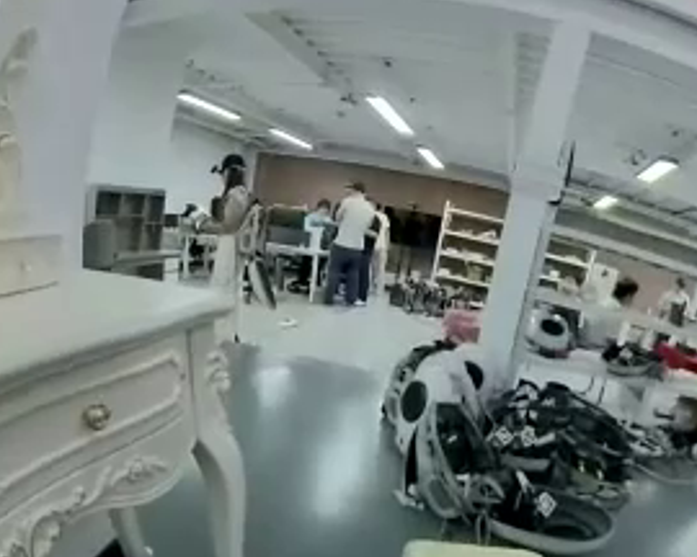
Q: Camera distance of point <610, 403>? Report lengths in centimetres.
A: 252.7 centimetres, roughly.
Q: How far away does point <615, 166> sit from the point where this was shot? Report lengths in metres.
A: About 3.697 metres.
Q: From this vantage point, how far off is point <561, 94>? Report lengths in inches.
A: Approximately 79.4 inches.
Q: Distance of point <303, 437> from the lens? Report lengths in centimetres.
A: It's about 171.0 centimetres away.
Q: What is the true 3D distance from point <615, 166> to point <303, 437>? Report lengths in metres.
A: That's roughly 4.136 metres.
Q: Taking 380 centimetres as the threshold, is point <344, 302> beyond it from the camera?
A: yes
